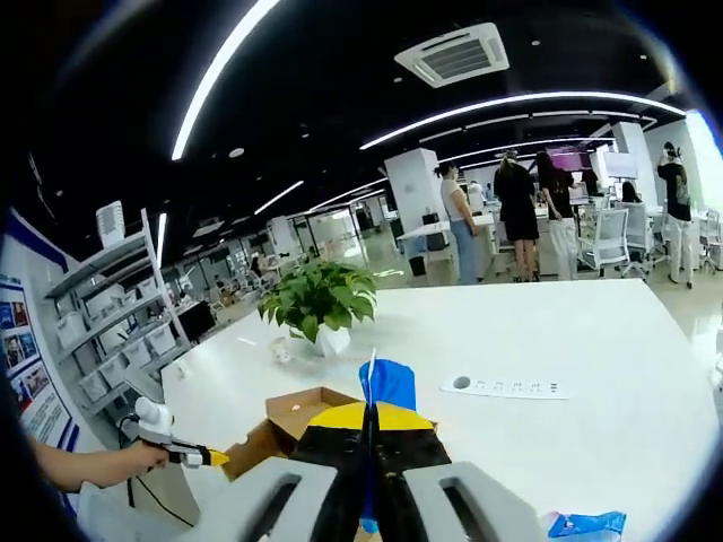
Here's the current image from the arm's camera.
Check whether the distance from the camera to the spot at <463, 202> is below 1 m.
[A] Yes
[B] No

B

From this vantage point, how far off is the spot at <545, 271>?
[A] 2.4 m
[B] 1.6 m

A

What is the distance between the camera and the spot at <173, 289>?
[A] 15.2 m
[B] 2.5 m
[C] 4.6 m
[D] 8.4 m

C

